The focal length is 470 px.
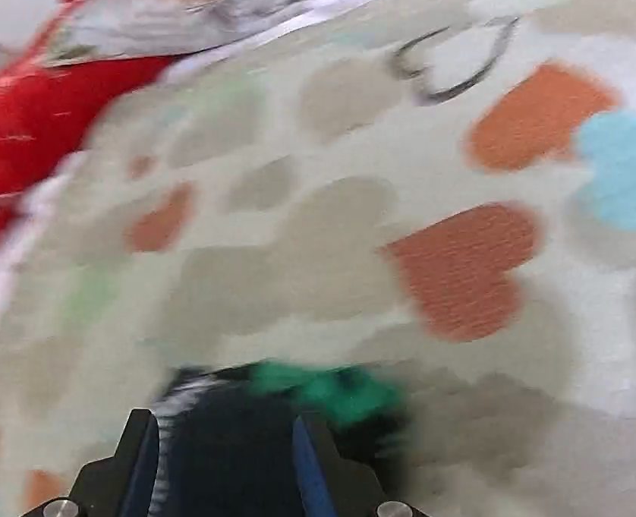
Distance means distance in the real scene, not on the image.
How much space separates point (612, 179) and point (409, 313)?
14.5 centimetres

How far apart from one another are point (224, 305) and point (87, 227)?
29.7cm

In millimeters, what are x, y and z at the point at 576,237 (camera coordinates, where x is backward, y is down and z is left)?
(-222, -14, -140)

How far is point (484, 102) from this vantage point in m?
0.312

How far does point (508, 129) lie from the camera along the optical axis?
28.6 cm

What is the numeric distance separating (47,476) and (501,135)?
42.0cm

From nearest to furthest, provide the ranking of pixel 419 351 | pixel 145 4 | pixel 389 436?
pixel 389 436, pixel 419 351, pixel 145 4

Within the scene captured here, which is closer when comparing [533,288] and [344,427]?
[344,427]

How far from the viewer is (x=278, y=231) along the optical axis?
1.122 ft

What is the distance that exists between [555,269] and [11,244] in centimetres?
80.4

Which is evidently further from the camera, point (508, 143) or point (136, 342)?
point (136, 342)

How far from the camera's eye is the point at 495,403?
0.196 m

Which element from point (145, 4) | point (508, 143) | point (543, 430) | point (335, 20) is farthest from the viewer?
point (145, 4)

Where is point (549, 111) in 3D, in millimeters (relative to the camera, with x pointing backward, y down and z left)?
(-273, -98, -158)

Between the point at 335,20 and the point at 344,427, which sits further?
the point at 335,20

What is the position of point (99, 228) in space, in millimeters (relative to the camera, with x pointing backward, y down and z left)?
(-499, -38, 251)

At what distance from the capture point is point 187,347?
0.313 metres

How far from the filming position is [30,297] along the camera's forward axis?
1.600 feet

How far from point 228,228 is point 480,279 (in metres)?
0.211

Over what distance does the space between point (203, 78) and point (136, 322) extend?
0.402 m

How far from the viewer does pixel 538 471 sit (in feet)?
0.552

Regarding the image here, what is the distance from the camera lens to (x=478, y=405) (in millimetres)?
199

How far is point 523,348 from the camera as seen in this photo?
205mm
